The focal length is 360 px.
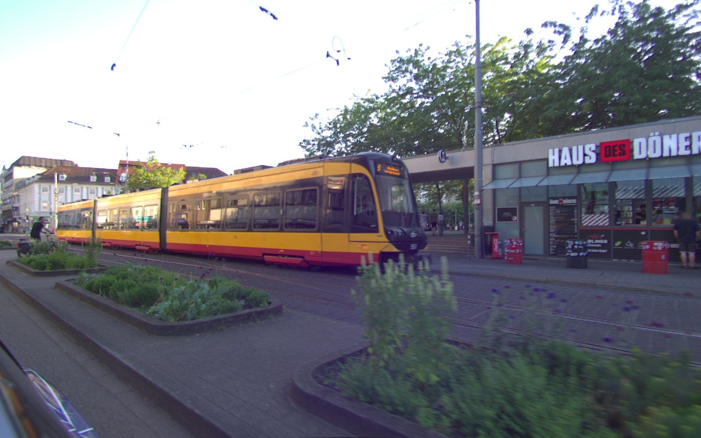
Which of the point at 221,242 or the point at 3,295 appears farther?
the point at 221,242

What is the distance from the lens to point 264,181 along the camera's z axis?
40.3 feet

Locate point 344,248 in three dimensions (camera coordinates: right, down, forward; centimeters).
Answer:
(-1, 79, 983)

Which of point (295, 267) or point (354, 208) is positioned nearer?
point (354, 208)

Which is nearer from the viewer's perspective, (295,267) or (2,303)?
(2,303)

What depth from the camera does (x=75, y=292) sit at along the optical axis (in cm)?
656

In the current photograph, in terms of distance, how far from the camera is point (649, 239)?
34.0ft

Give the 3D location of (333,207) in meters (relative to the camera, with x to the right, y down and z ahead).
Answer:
(-0.33, -0.29, 10.10)

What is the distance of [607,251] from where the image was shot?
13098 mm

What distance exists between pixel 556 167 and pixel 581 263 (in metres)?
4.55

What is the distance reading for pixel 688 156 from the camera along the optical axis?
38.6ft

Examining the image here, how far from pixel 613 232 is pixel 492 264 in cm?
466

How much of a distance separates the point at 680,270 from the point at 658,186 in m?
3.25

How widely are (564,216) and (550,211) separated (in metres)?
0.54

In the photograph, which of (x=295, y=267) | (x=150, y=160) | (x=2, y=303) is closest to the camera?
(x=2, y=303)

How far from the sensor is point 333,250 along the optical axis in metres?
10.0

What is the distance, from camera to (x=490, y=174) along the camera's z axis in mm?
15794

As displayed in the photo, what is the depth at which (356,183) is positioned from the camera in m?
11.8

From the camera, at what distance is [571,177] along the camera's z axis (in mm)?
13845

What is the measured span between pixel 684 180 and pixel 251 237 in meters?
14.4

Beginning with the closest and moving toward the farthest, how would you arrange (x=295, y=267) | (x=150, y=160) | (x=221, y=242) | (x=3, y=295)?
1. (x=3, y=295)
2. (x=295, y=267)
3. (x=221, y=242)
4. (x=150, y=160)

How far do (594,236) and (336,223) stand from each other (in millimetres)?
9978

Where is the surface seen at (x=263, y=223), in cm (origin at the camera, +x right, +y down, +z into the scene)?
(-277, 20, 1233)
